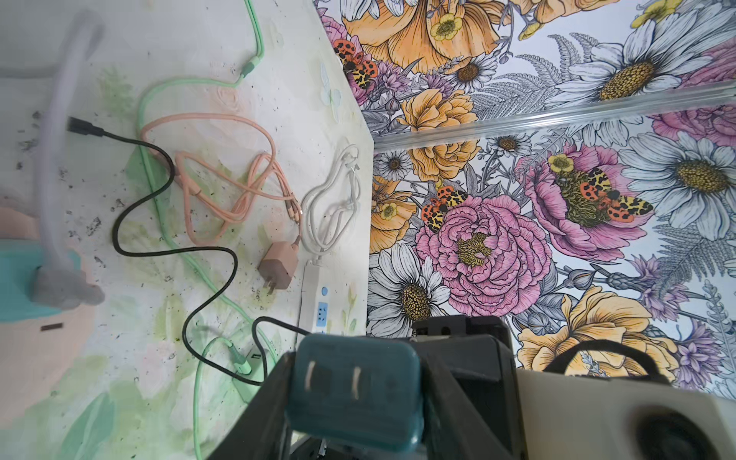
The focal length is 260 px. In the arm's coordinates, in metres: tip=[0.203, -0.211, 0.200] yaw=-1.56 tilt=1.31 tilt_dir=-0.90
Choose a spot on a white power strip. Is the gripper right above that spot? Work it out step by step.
White power strip: pixel (315, 281)
Going straight down, the gripper lands at: (81, 336)
Error right in the image: about 0.282 m
Error up in the image: about 0.016 m
Image right, in the arm's axes = (cos(yaw), sin(yaw)) = (cos(-1.56), sin(-1.56)) = (0.011, -1.000)
Image up, in the arm's axes = (-sin(yaw), cos(yaw)) = (1.000, 0.011)
Move = error right * image right + error up * image up = 0.282 * (0.011, -1.000) + 0.016 * (1.000, 0.011) = (0.019, -0.282) m
Goal = tip + move = (0.203, -0.211) + (0.019, -0.282) = (0.222, -0.493) m
Distance to move = sqrt(0.019^2 + (-0.282)^2) = 0.283 m
Lined up (within 0.02 m)? 0.283 >= 0.02, so no
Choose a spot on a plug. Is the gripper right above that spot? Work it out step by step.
Plug: pixel (277, 267)
Going straight down, the gripper lands at: (81, 336)
Error right in the image: about 0.181 m
Error up in the image: about 0.037 m
Image right, in the arm's axes = (cos(yaw), sin(yaw)) = (cos(-1.56), sin(-1.56)) = (0.011, -1.000)
Image up, in the arm's axes = (-sin(yaw), cos(yaw)) = (1.000, 0.011)
Move = error right * image right + error up * image up = 0.181 * (0.011, -1.000) + 0.037 * (1.000, 0.011) = (0.039, -0.181) m
Goal = tip + move = (0.203, -0.211) + (0.039, -0.181) = (0.242, -0.392) m
Distance to move = sqrt(0.039^2 + (-0.181)^2) = 0.185 m
Lined up (within 0.02 m)? 0.185 >= 0.02, so no
